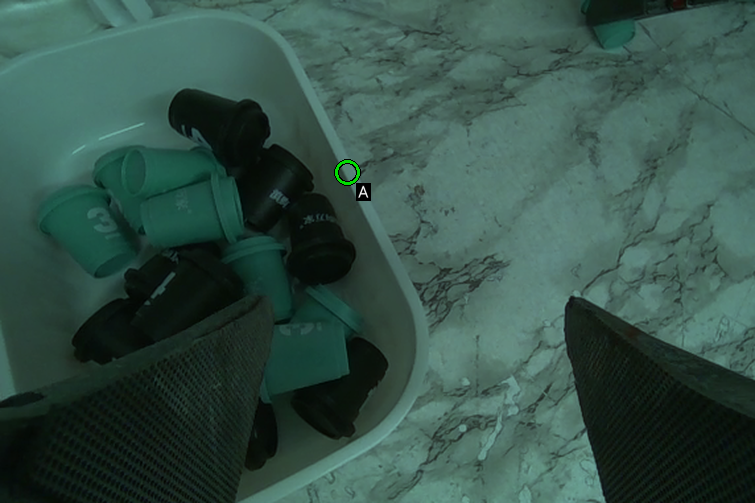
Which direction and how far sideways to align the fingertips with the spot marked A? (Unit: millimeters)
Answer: left 29
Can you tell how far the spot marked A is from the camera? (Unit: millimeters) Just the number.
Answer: 246
